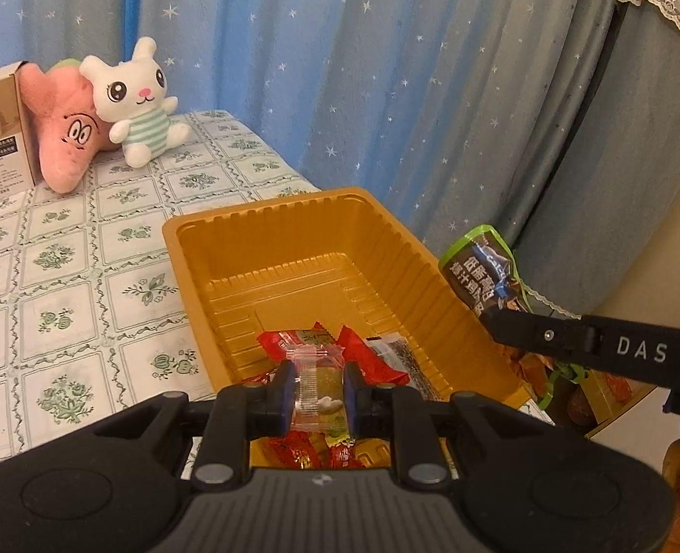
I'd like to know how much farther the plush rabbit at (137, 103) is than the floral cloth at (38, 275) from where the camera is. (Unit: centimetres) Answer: 12.0 centimetres.
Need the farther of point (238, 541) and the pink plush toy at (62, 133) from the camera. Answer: The pink plush toy at (62, 133).
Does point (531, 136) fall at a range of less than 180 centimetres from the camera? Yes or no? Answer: Yes.
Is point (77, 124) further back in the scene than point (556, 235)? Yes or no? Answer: No.
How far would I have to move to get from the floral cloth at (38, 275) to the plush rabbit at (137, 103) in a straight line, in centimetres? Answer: 26.9 centimetres.
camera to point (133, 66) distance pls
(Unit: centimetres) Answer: 38.8 centimetres.
